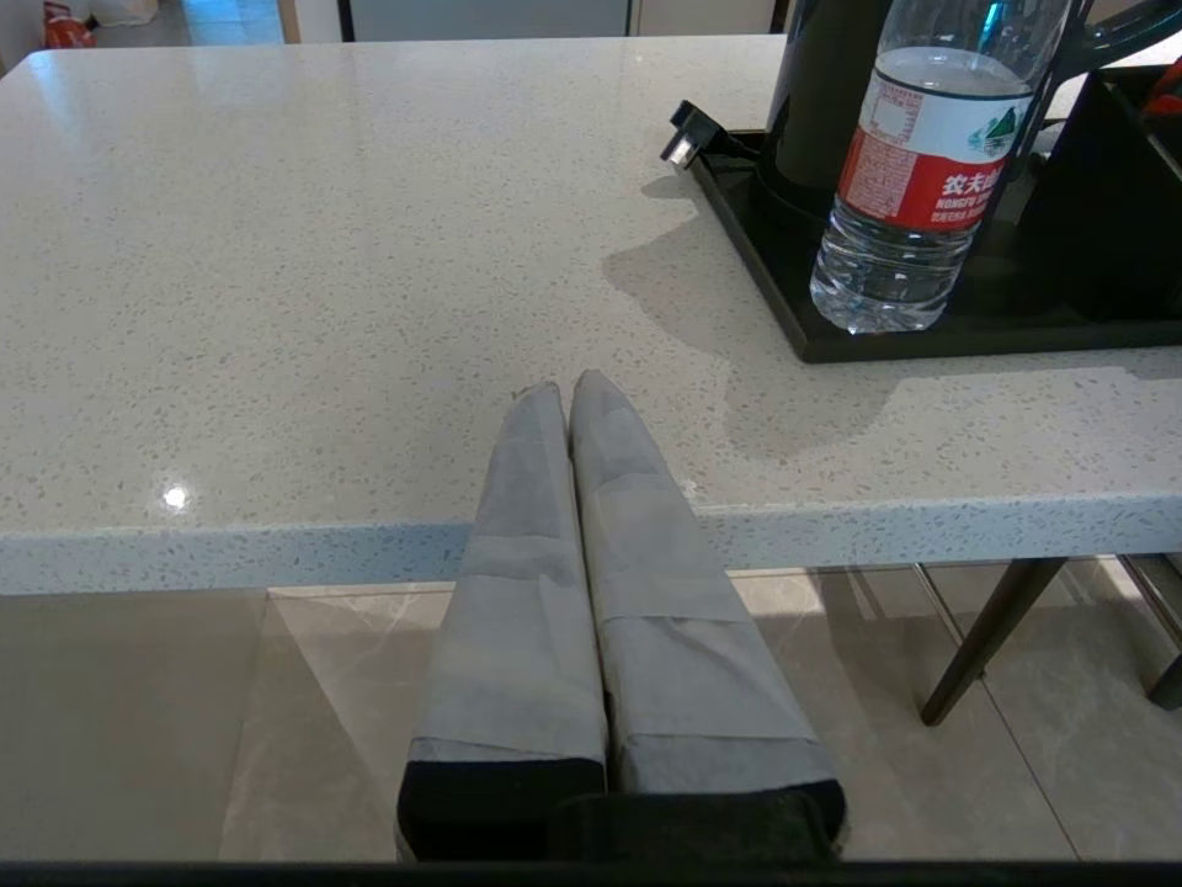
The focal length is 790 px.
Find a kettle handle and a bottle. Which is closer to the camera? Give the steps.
Kettle handle: pixel (1107, 41), depth ≈ 39.2 cm
Bottle: pixel (964, 53), depth ≈ 29.7 cm
Compare the depths: 29.7 < 39.2
Closer to the camera: bottle
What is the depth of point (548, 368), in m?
0.38
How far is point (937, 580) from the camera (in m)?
1.33
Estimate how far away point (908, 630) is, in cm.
126.8
